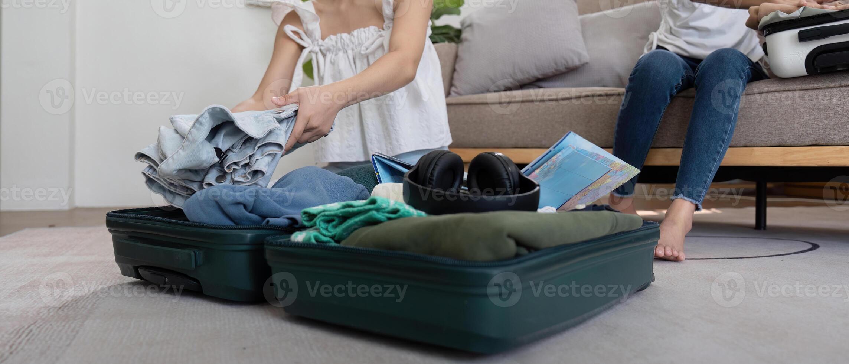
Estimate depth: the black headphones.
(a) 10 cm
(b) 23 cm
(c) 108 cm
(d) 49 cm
c
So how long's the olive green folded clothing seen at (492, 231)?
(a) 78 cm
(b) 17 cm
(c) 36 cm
c
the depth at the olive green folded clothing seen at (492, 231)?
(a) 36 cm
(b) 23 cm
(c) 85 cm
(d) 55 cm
c
